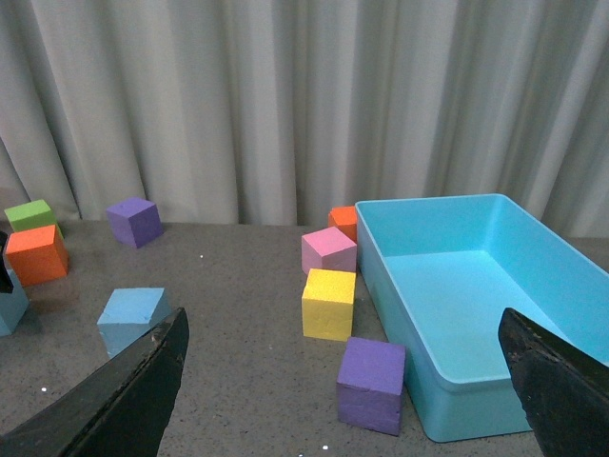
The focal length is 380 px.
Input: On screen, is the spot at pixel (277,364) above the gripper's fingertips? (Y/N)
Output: N
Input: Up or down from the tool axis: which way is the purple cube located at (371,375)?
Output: down
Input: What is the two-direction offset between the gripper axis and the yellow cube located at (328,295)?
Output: right: 0.7 in and down: 8.4 in
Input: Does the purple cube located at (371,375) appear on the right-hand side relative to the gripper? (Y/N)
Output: Y
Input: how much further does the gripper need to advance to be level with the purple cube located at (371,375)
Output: approximately 6.3 in
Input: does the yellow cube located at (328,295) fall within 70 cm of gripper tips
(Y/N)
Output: Y
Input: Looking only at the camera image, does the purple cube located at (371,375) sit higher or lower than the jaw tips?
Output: lower
